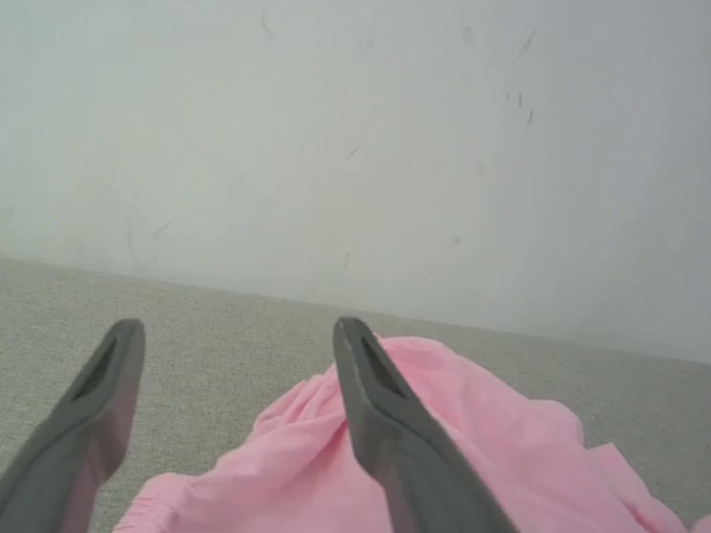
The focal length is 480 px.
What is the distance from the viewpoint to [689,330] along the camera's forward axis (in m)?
0.76

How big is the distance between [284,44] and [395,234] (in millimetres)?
247

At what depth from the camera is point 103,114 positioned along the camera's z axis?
1.521ft

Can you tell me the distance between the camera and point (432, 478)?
0.07m

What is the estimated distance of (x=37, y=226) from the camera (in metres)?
0.50

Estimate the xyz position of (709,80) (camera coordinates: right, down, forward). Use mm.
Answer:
(376, -201, 588)

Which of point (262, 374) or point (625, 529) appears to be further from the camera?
point (262, 374)

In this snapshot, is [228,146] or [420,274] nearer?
[228,146]

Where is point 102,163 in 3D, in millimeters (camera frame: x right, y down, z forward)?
(-272, -112, 485)

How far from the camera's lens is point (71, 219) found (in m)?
0.50

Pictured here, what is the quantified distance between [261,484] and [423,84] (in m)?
0.45

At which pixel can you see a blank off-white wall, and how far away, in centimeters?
(259,68), 48.0 centimeters

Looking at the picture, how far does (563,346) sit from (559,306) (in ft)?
0.68

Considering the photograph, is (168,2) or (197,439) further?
(168,2)

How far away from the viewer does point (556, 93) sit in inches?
21.94

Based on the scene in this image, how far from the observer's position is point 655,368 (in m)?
0.51

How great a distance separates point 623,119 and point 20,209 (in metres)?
0.68

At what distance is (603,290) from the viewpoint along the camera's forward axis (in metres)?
0.69
